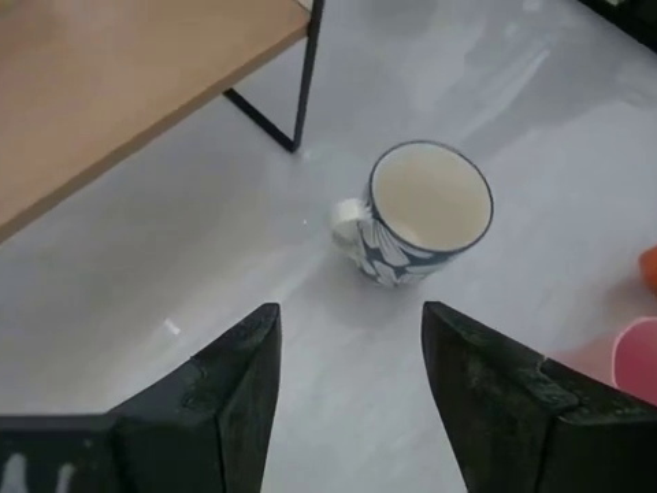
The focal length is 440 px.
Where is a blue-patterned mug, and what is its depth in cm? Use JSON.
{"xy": [419, 212], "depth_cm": 28.8}
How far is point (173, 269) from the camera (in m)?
0.361
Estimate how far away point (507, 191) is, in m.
0.431
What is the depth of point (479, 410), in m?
0.077
